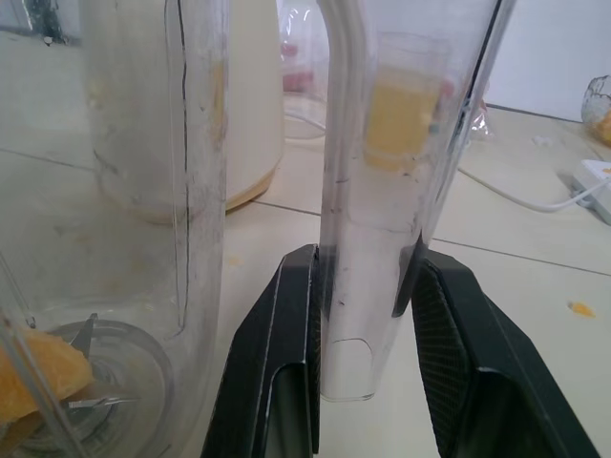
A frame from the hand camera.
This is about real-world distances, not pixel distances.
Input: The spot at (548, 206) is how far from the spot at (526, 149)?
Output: 0.151 m
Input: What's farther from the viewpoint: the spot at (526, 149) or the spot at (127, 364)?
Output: the spot at (526, 149)
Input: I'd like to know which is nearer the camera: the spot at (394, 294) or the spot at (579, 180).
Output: the spot at (394, 294)
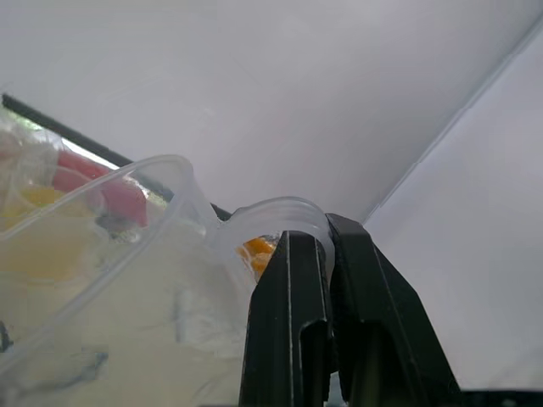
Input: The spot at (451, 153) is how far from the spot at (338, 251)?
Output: 0.608 m
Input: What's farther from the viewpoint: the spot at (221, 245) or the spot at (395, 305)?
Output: the spot at (221, 245)
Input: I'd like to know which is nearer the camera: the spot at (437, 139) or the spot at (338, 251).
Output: the spot at (338, 251)
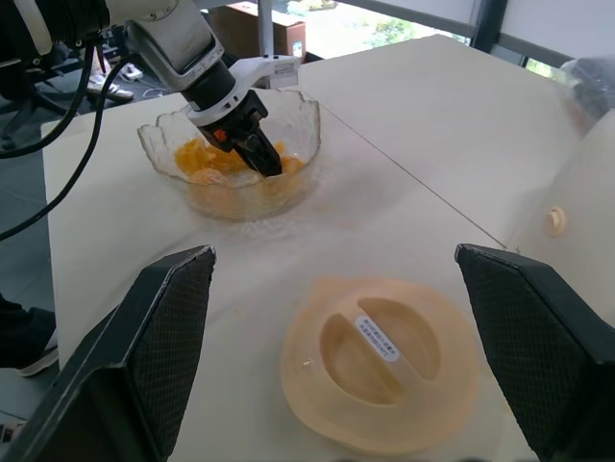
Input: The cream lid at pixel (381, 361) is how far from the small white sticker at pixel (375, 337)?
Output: 0.017 m
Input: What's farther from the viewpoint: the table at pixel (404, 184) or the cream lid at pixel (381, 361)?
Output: the table
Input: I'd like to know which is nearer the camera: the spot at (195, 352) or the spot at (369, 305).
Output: the spot at (195, 352)
